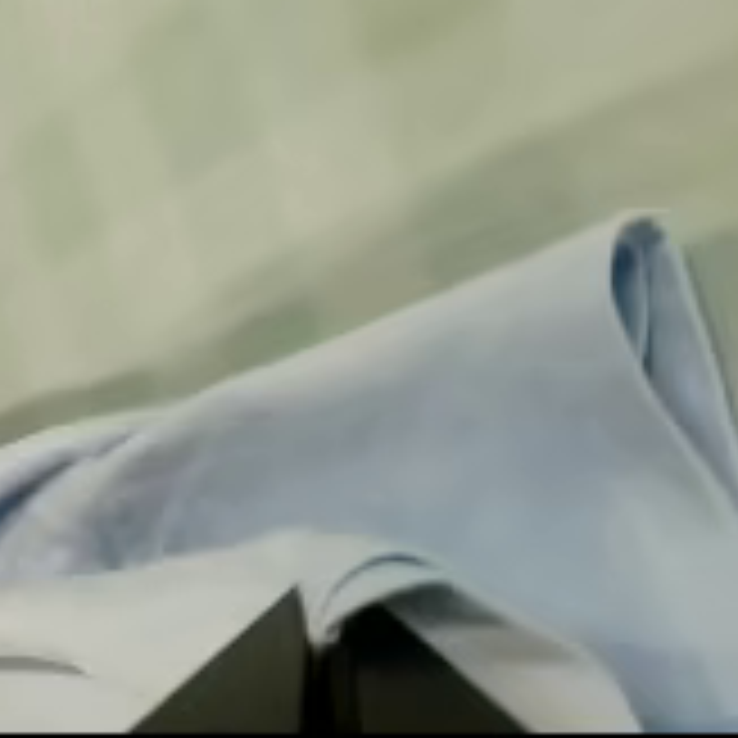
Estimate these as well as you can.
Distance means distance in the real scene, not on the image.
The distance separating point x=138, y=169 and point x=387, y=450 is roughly 11.0 cm.
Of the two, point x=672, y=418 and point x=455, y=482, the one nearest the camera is point x=672, y=418.
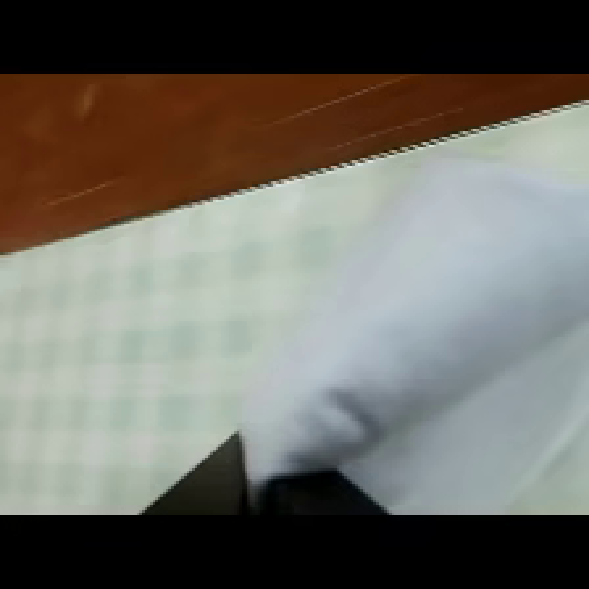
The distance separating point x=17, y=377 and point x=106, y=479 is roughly 22.8 cm.
